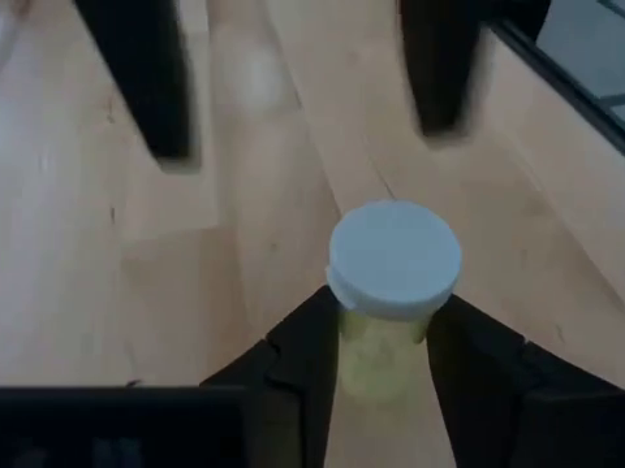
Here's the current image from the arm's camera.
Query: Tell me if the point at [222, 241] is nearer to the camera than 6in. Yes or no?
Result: no
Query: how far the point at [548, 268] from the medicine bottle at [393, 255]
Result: 4.5in
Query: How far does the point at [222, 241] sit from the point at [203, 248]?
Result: 0.3in
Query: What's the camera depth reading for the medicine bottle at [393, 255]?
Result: 3.4in
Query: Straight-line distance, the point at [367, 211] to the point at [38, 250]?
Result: 6.3in
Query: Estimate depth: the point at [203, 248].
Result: 7.2in
